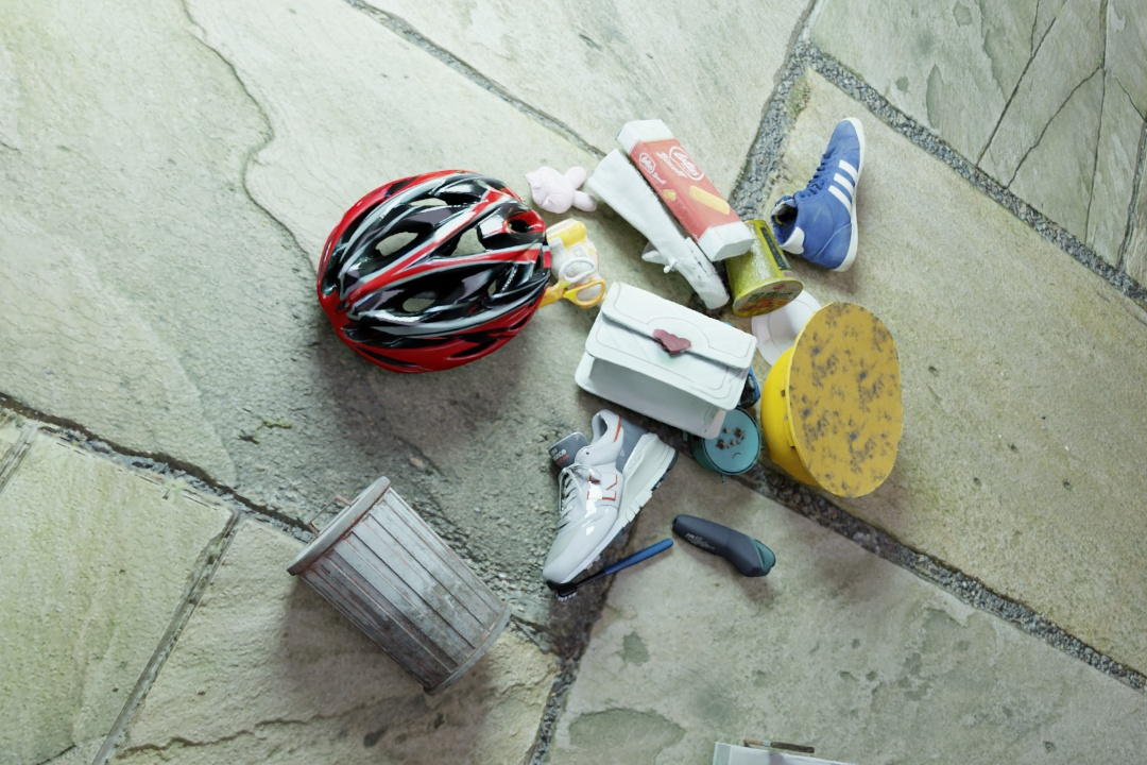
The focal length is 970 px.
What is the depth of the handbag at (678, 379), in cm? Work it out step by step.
Edge pixels: (589, 332), (742, 395)
Actual size across the line of sight ≈ 20.4 cm
Size in the image = √((742 - 589)² + (395 - 332)²) = 165 px
Depth = focal length · actual size / size in the image = 970 · 20.4 / 165 = 119.9 cm
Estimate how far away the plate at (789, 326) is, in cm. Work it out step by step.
Edge pixels: (812, 296), (758, 351)
Actual size across the line of sight ≈ 11.0 cm
Size in the image = √((812 - 758)² + (351 - 296)²) = 77 px
Depth = focal length · actual size / size in the image = 970 · 11.0 / 77 = 138.6 cm
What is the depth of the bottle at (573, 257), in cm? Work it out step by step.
Edge pixels: (573, 218), (573, 304)
Actual size across the line of sight ≈ 10.6 cm
Size in the image = 304 - 218 = 86 px
Depth = focal length · actual size / size in the image = 970 · 10.6 / 86 = 119.6 cm
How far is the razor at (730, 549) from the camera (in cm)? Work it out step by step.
Edge pixels: (677, 515), (770, 570)
Actual size across the line of sight ≈ 13.7 cm
Size in the image = √((770 - 677)² + (570 - 515)²) = 108 px
Depth = focal length · actual size / size in the image = 970 · 13.7 / 108 = 123.0 cm
